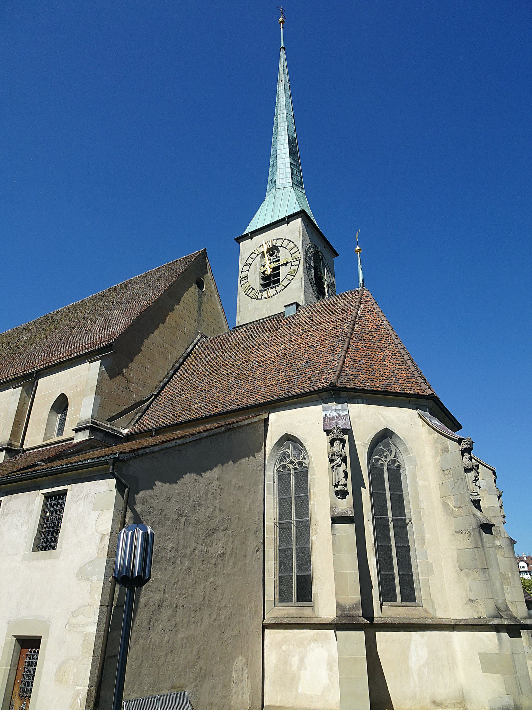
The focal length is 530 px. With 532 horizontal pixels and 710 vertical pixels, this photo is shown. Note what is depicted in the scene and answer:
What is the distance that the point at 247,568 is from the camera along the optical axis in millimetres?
10750

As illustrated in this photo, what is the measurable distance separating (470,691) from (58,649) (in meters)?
7.09

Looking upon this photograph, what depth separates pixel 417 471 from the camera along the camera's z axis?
11492 millimetres

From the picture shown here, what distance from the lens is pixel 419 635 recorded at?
389 inches

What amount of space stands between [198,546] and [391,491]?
13.9 feet

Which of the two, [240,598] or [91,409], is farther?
[91,409]

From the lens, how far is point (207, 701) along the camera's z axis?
900 centimetres

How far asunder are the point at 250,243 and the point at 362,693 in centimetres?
1854

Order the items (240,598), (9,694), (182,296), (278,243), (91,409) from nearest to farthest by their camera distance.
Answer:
(9,694)
(240,598)
(91,409)
(182,296)
(278,243)

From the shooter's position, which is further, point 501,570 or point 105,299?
point 105,299

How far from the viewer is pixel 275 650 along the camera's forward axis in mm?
10336

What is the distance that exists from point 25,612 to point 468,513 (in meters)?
8.16

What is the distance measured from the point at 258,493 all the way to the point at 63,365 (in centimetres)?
772

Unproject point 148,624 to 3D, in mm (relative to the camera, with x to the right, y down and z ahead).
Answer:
(-1835, 4208, 8344)

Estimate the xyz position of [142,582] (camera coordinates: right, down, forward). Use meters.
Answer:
(-1.27, 2.33, 5.48)

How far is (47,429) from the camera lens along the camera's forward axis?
1545 cm

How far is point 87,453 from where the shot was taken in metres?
11.6

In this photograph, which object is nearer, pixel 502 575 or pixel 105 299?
pixel 502 575

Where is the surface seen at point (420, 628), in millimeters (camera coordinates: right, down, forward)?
(2877, 5062, 9922)

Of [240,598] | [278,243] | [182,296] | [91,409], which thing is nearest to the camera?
[240,598]

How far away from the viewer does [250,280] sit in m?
22.7

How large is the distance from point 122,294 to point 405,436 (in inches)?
503

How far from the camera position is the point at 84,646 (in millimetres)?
7777
